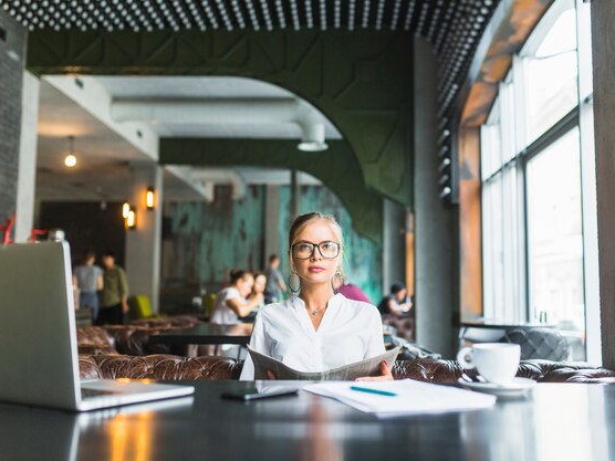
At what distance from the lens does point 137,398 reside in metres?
1.20

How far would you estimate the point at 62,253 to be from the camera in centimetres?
106

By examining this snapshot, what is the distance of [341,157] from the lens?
1276 centimetres

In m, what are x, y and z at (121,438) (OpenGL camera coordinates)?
(-0.25, -0.28, -0.92)

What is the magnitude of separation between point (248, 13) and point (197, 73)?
965 mm

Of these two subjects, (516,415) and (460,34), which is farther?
(460,34)

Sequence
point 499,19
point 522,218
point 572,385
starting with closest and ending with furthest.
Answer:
1. point 572,385
2. point 499,19
3. point 522,218

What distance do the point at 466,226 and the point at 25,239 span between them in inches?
193

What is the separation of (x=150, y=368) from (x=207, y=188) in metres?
15.7

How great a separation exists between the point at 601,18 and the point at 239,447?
2354 mm

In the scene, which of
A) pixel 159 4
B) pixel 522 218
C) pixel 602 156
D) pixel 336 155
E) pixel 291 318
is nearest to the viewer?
pixel 291 318

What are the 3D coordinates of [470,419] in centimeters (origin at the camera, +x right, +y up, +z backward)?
(25, -29, -105)

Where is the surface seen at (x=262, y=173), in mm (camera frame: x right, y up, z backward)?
(-1120, 1439, -16876)

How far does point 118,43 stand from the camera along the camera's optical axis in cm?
756

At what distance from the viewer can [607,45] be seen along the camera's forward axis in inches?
98.0

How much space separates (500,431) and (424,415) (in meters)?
0.15

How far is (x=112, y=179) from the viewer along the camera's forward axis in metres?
15.1

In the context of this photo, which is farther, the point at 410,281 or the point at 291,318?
the point at 410,281

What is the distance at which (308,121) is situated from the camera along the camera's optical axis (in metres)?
10.2

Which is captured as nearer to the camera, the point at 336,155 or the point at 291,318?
the point at 291,318

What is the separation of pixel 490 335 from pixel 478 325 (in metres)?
0.43

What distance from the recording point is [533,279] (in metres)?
5.55

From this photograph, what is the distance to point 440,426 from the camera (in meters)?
0.99
